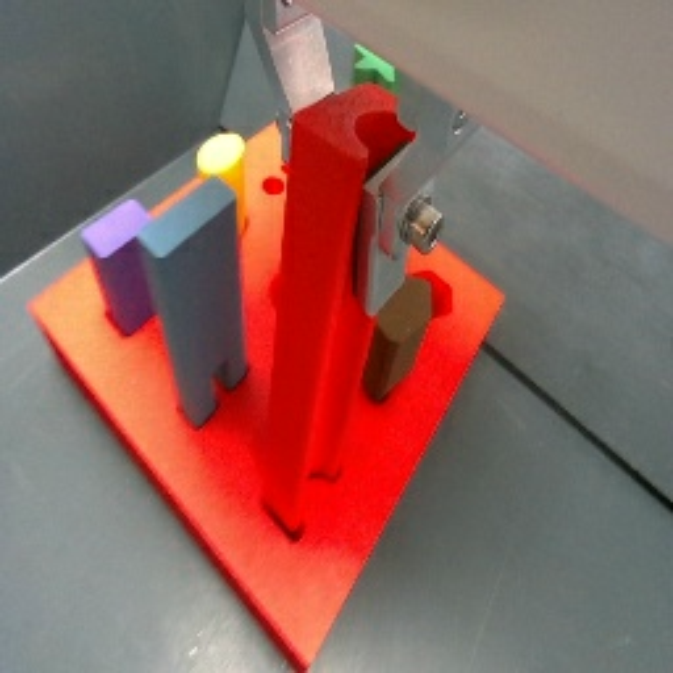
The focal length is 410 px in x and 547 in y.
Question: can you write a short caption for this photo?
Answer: a robot gripper holds a tall block at a pegboard with colourful shaped pieces.

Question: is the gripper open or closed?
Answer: closed around a red block

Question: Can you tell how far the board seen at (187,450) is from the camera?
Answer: ~0.222 metres

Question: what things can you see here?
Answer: a red board with purple, blue-grey, yellow, brown and red blocks standing in it, a green piece behind, and a metal gripper on a grey surface.

